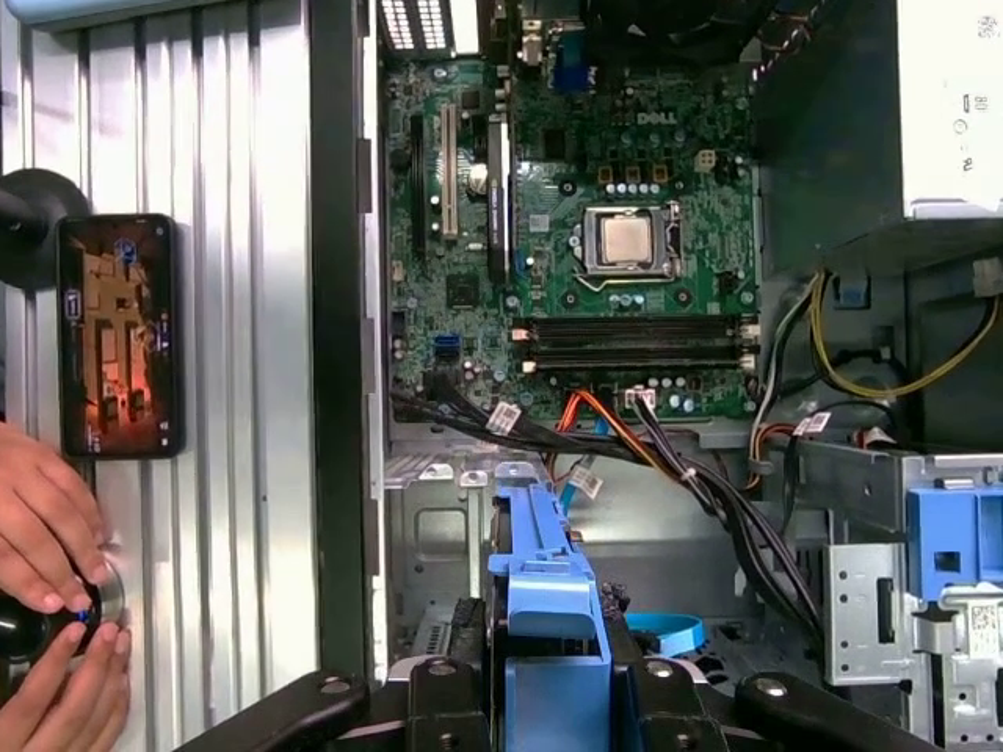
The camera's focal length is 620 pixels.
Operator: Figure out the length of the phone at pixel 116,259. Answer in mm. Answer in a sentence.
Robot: Taking its longest dimension, the phone at pixel 116,259 measures about 164 millimetres.
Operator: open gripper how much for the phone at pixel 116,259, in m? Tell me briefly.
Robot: Width-wise, the phone at pixel 116,259 comes in at 0.08 metres.
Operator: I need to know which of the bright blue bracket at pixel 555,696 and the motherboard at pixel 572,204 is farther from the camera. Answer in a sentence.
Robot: Comparing the motherboard at pixel 572,204 and the bright blue bracket at pixel 555,696, the more distant object is the motherboard.
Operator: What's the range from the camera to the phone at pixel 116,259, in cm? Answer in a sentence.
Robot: The phone at pixel 116,259 is at a depth of 41 centimetres.
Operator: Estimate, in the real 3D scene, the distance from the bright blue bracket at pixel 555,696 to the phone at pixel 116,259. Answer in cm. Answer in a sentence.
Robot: In the real scene, the bright blue bracket at pixel 555,696 and the phone at pixel 116,259 are separated by 43 centimetres, point to point.
